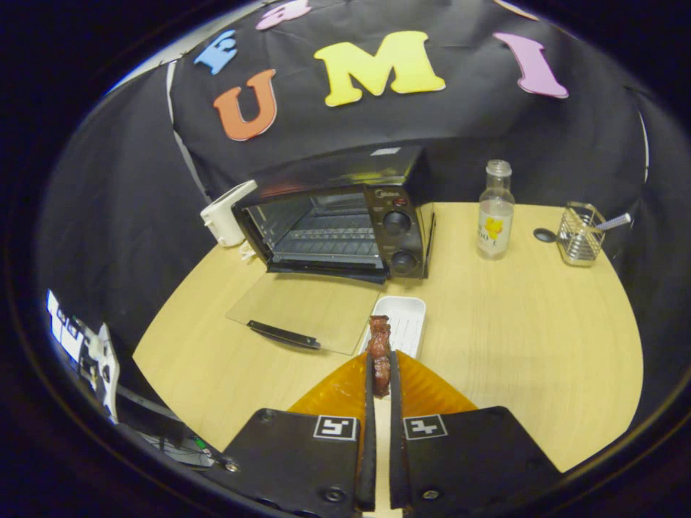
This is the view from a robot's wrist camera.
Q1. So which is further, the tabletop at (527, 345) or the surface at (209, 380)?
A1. The surface at (209, 380).

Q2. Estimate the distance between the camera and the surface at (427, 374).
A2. ~102 mm.

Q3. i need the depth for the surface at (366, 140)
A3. ~603 mm.

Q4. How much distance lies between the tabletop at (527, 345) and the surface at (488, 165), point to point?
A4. ~311 mm.

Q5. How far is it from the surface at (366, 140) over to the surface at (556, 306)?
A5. ~665 mm.

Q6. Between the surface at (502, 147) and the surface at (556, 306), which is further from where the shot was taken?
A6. The surface at (502, 147).

